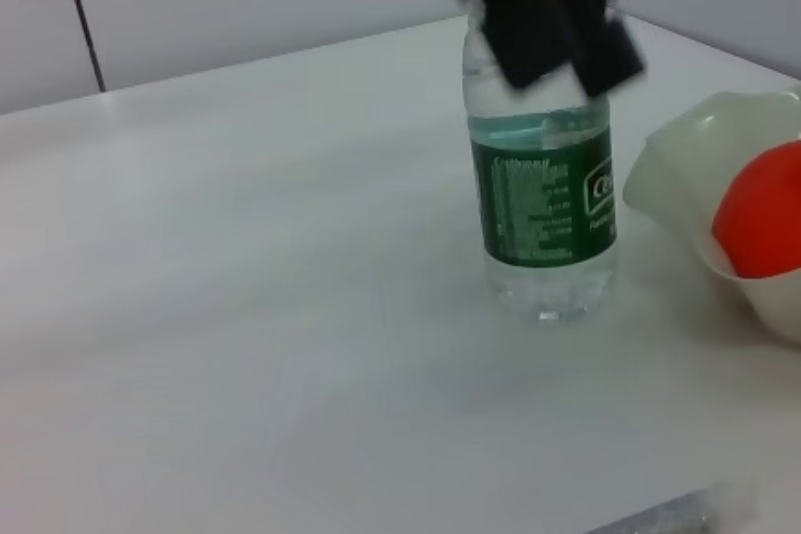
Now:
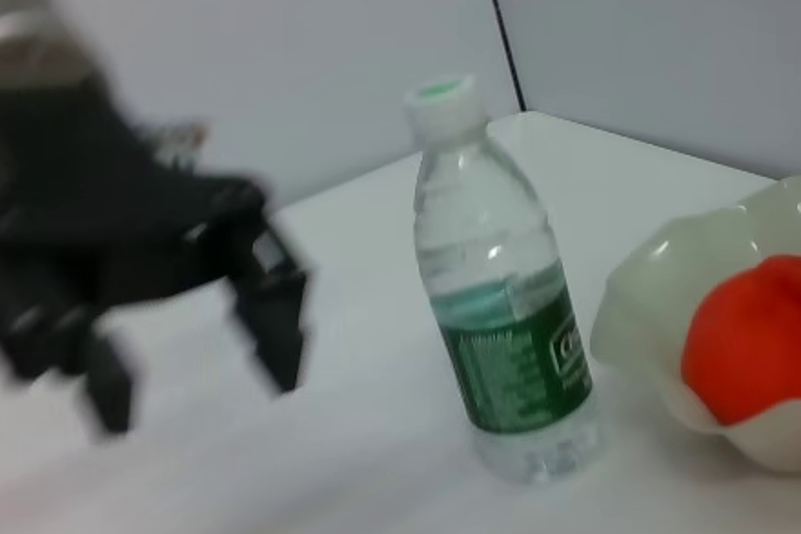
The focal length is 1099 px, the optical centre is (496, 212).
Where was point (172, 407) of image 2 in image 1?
[178, 208]
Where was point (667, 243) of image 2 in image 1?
[712, 116]
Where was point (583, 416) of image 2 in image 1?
[602, 264]
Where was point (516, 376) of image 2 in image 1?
[544, 207]
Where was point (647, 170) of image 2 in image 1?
[689, 65]
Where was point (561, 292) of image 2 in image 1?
[603, 133]
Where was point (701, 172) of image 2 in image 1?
[745, 74]
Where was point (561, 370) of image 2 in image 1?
[591, 210]
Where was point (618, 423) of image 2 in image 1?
[633, 283]
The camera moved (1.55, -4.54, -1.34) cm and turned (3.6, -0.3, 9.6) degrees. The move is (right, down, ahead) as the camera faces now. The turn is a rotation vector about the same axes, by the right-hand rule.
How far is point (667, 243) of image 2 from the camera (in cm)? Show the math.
In image 1: (712, 116)
Lens distortion: small
Corrected for the turn = (712, 116) rotated by (-3.6, 0.3, -9.6) degrees = (704, 150)
Parallax in y = 150 − 243 = -93 px
Pixels from centre = 150 − 212 = -62 px
Depth = (focal length × move down − pixels from centre × move ahead) / parallax = (1099 × (-4.54) − (-62) × (-1.34)) / (-93) = (-4989.46 − 83.08) / (-93) = -5072.54 / (-93) = 54.5 cm
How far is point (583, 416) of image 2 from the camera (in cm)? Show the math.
In image 1: (602, 264)
Lens distortion: small
Corrected for the turn = (602, 264) rotated by (-3.6, 0.3, -9.6) degrees = (621, 314)
Parallax in y = 314 − 416 = -102 px
Pixels from centre = 314 − 212 = 102 px
Depth = (focal length × move down − pixels from centre × move ahead) / parallax = (1099 × (-4.54) − 102 × (-1.34)) / (-102) = (-4989.46 − (-136.68)) / (-102) = -4852.78 / (-102) = 47.6 cm
